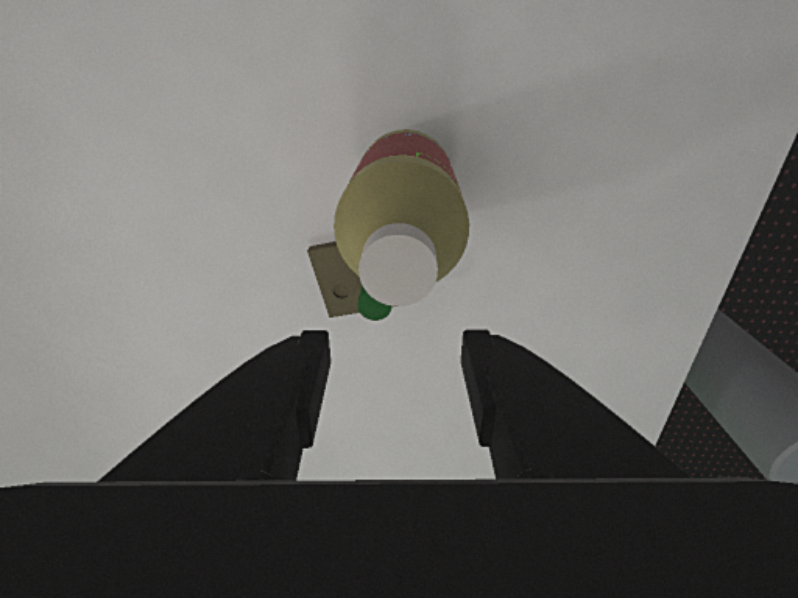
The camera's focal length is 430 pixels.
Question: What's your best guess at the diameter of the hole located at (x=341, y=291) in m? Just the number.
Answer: 0.013

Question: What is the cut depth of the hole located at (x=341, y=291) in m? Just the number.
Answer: 0.003

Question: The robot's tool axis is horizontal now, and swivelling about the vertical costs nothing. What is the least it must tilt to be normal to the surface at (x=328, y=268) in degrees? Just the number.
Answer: 90

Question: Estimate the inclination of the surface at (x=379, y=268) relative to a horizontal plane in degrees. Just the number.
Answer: 0

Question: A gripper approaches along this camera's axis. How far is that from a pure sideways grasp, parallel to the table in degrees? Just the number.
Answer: 61

